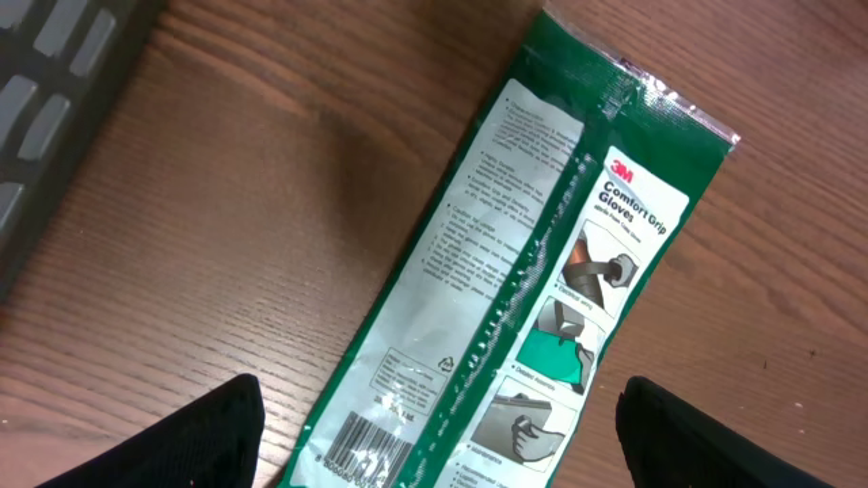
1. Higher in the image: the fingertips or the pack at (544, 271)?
the pack at (544, 271)
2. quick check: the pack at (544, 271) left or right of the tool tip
right
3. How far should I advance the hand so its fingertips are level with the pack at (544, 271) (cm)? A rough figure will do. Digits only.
13
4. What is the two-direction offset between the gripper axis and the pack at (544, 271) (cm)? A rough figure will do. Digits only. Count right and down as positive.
[6, 4]
